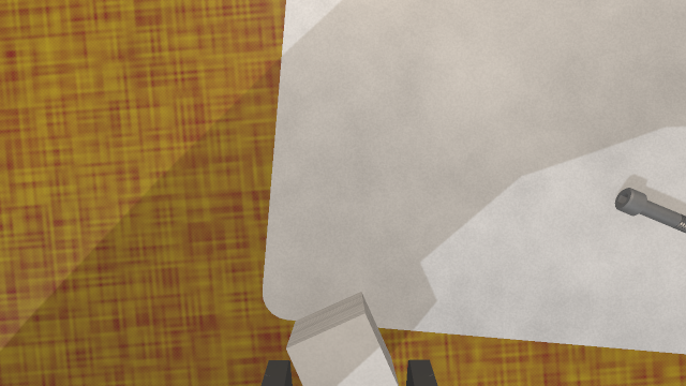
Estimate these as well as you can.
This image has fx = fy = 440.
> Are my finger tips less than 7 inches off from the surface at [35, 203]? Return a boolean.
true
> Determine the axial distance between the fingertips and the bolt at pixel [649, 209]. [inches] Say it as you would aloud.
three inches
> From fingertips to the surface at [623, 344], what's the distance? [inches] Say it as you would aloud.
five inches
